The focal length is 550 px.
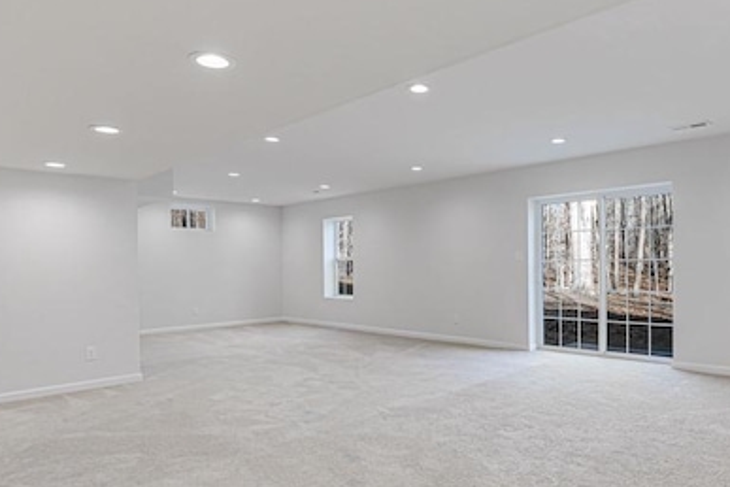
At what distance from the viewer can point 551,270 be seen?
23.7ft

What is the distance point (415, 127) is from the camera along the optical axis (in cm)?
521

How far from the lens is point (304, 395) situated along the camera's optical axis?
5.13 meters

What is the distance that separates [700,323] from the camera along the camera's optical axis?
5.30 m

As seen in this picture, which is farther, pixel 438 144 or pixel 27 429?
pixel 438 144

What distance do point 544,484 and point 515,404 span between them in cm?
166

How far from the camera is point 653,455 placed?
120 inches

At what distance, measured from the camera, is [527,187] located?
7.18 metres

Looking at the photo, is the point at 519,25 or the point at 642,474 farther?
the point at 642,474

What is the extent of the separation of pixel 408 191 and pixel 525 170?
2298mm

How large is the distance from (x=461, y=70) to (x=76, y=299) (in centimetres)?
445

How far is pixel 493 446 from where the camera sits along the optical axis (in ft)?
11.2

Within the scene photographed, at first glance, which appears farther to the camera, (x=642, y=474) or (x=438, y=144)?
(x=438, y=144)

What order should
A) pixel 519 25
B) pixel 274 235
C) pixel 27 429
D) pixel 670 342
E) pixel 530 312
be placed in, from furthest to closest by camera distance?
pixel 274 235, pixel 530 312, pixel 670 342, pixel 27 429, pixel 519 25

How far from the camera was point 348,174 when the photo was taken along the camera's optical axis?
26.4ft

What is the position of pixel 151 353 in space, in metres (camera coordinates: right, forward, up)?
(-2.85, 8.05, -1.54)

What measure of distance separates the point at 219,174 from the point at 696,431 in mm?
6700

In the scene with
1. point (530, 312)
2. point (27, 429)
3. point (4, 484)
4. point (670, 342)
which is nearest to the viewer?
point (4, 484)

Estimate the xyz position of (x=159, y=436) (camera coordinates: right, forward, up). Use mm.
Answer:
(-1416, 4098, -1378)

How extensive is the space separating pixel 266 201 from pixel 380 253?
285 centimetres

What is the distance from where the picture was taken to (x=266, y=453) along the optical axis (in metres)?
3.57

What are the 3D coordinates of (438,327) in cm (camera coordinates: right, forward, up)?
(118, 847, -133)

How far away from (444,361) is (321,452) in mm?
3281
